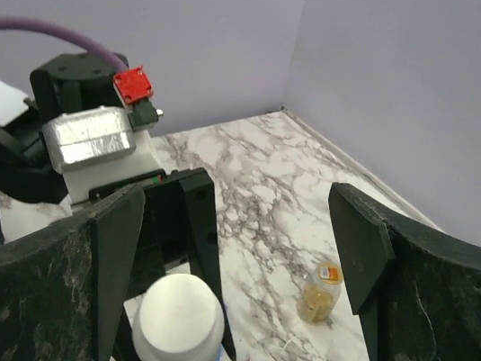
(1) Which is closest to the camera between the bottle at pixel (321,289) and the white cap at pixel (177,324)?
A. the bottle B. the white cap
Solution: B. the white cap
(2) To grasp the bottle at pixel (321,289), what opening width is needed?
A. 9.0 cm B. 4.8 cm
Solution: B. 4.8 cm
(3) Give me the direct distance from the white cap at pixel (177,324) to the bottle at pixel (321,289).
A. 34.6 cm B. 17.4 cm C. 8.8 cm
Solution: A. 34.6 cm
